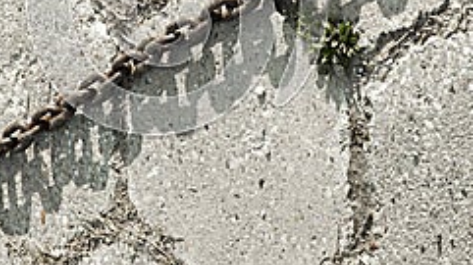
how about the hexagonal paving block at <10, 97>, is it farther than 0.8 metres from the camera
Yes.
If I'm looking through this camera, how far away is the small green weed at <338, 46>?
About 1.56 metres.
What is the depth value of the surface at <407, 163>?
About 1.53 metres.
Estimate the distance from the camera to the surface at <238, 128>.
About 1.62 metres.
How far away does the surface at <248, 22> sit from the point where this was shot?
About 1.61 metres.
